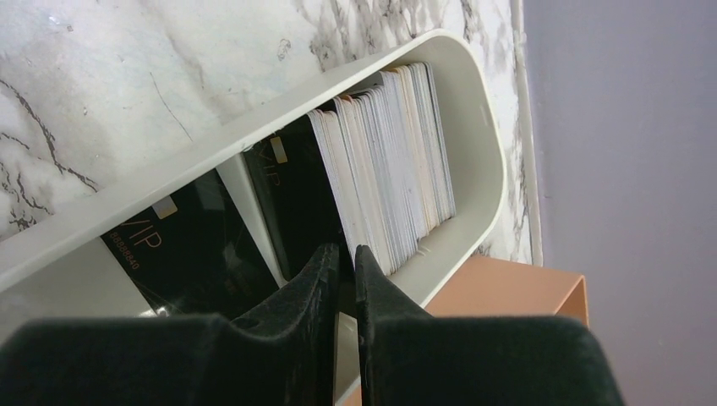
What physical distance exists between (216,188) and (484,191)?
13.9 cm

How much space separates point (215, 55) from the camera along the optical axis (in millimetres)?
172

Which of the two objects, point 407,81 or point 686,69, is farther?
point 686,69

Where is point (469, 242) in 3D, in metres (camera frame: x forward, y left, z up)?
(0.186, -0.055, -0.019)

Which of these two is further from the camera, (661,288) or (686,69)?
(661,288)

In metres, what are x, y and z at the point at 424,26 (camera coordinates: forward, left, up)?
(0.263, -0.046, 0.128)

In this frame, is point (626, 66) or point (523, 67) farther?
point (523, 67)

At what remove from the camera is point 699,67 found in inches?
11.08

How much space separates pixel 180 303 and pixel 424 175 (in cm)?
13.2

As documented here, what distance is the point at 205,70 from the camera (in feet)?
0.557

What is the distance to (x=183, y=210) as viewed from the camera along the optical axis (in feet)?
0.541

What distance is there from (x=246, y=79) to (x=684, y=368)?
1.533ft

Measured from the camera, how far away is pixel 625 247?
0.361 meters

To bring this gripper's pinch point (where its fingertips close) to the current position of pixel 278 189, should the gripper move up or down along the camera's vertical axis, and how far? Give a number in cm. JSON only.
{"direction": "up", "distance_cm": 2.6}

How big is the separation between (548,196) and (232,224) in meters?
0.352

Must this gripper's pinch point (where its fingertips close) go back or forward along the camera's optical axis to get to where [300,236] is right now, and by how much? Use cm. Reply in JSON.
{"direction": "forward", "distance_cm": 2.9}

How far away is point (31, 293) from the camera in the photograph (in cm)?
13.5

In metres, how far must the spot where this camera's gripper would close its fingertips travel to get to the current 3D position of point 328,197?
0.024

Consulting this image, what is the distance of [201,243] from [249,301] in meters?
0.040

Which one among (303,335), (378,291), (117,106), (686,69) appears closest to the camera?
(303,335)

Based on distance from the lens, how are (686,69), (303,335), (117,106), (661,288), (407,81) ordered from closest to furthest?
(303,335) < (117,106) < (407,81) < (686,69) < (661,288)

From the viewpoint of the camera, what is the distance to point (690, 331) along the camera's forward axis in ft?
1.120

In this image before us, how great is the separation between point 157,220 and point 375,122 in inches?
4.12

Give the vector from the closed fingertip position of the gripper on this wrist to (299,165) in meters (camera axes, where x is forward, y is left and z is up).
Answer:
(0.009, 0.021, 0.036)

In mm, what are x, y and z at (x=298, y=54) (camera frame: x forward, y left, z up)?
(200, 34, 82)

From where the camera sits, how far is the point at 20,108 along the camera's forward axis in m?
0.131

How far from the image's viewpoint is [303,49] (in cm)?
20.2
